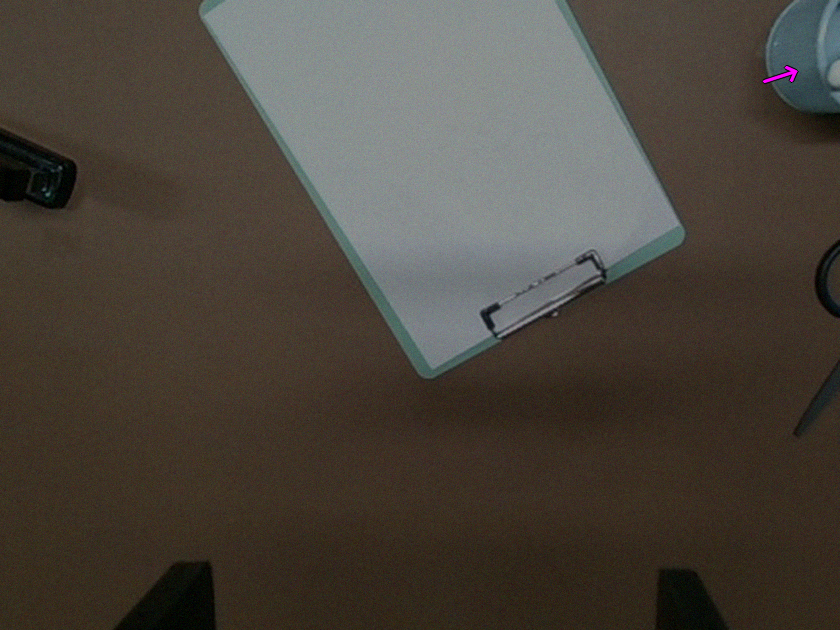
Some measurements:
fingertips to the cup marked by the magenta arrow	41.5 centimetres.
